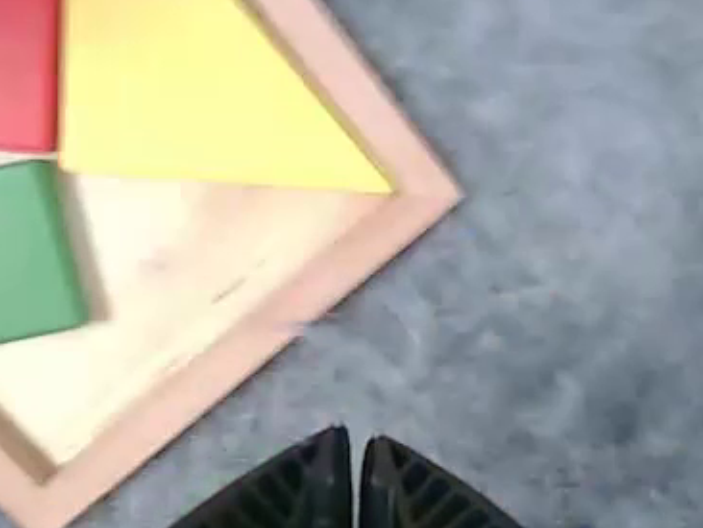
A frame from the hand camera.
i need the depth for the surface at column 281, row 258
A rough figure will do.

8 inches

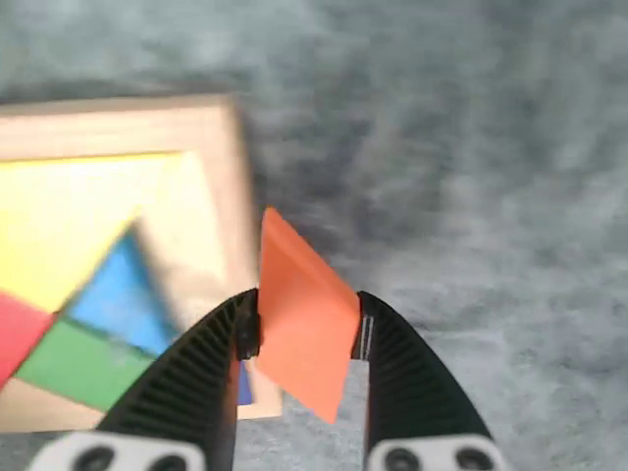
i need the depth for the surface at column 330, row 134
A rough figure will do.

4 inches

